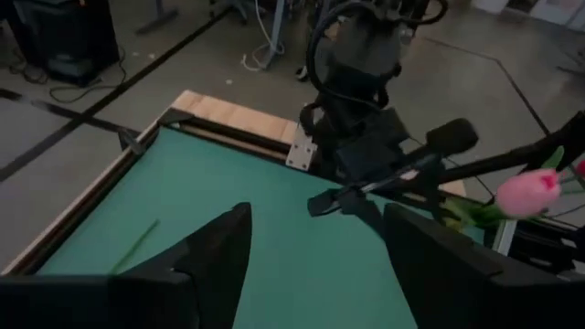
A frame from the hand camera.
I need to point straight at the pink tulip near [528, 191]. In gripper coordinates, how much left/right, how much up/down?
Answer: right 0.261 meters; down 0.087 meters
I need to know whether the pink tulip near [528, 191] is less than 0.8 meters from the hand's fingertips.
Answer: yes
